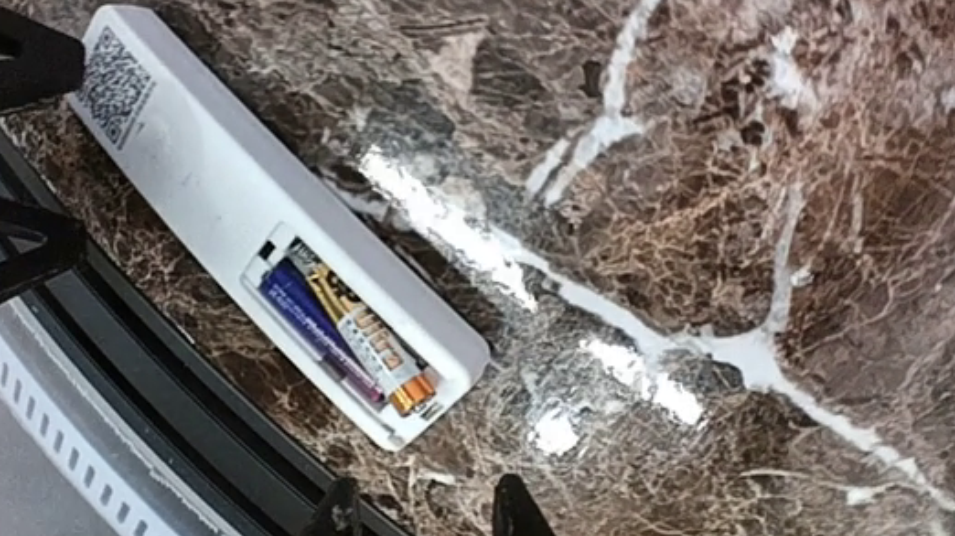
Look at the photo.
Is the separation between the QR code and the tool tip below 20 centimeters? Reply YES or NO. YES.
